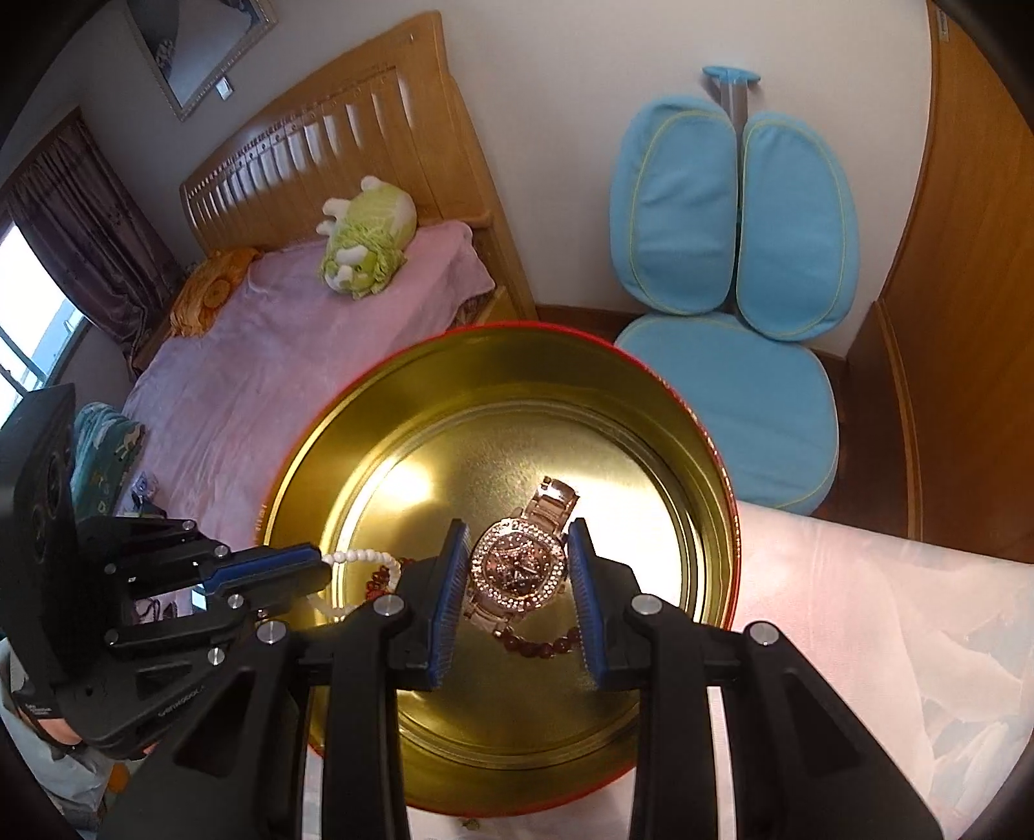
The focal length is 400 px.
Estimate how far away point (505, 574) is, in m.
0.120
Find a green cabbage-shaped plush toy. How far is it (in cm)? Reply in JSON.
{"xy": [371, 229], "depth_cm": 73.0}
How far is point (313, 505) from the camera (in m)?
0.245
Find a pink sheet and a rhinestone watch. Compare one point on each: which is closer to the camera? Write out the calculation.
Pink sheet: at (224, 404), depth ~ 83.2 cm
Rhinestone watch: at (518, 561), depth ~ 12.2 cm
Compare the depths: 12.2 < 83.2
Answer: rhinestone watch
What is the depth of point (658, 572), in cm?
20.9
